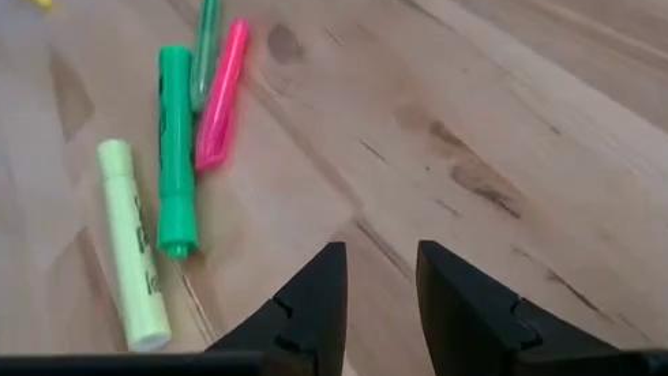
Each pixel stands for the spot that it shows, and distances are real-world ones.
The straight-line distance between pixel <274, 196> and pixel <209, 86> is 0.081 m.
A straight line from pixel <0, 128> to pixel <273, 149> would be 0.268 m long.
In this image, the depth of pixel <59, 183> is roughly 0.285 m.
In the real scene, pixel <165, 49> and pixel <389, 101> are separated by 0.138 m, point to point.
